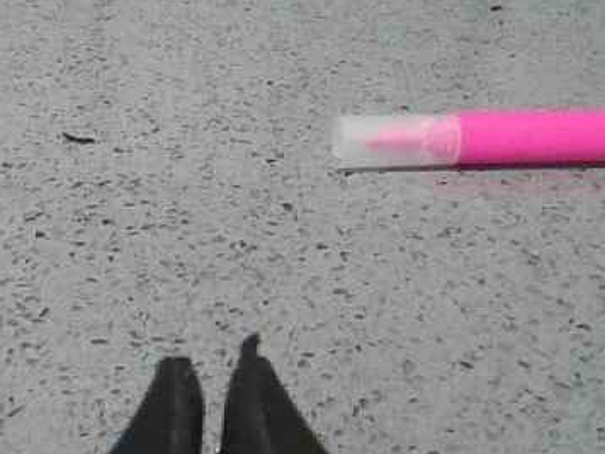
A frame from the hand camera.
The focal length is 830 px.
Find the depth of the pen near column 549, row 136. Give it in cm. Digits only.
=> 24.9
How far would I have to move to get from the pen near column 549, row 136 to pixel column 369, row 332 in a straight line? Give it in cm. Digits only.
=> 9.5
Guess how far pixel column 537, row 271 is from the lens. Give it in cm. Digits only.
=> 21.5
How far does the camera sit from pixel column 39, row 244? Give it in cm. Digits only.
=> 19.9
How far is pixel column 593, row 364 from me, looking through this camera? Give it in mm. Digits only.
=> 191
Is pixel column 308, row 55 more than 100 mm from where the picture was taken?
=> yes
